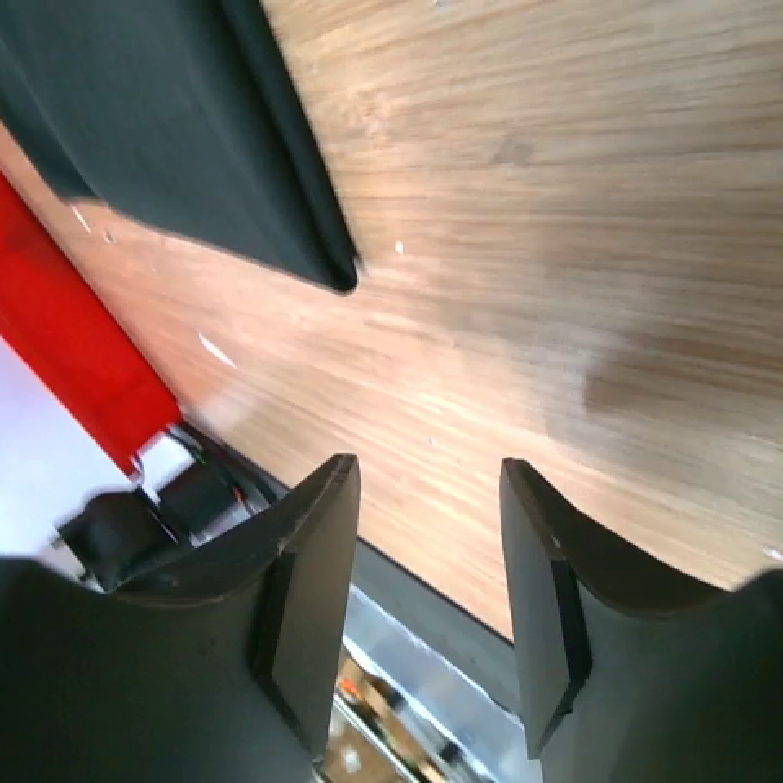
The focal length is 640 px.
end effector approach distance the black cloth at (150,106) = 7.5 centimeters.
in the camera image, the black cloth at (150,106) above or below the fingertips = Above.
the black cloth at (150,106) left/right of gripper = Left.
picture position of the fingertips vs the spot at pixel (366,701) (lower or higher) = Higher.
